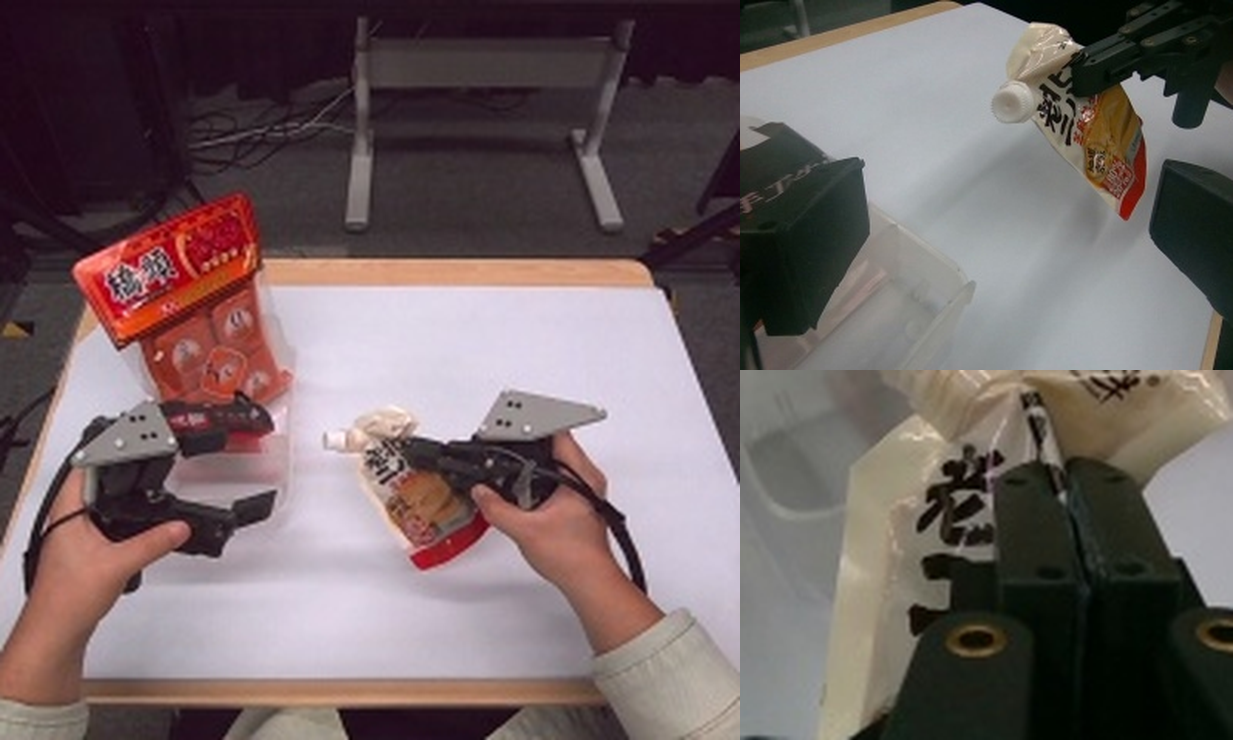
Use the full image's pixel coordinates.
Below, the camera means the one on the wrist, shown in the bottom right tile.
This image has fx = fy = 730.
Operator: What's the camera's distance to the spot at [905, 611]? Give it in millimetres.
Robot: roughly 116 mm
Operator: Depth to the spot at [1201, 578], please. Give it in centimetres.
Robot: roughly 26.1 cm
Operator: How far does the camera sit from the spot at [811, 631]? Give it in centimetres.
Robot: roughly 26.3 cm
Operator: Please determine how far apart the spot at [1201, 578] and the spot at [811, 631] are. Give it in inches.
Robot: roughly 5.5 in
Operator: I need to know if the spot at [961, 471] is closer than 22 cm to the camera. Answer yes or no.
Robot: yes
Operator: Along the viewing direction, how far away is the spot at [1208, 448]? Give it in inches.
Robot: roughly 12.2 in
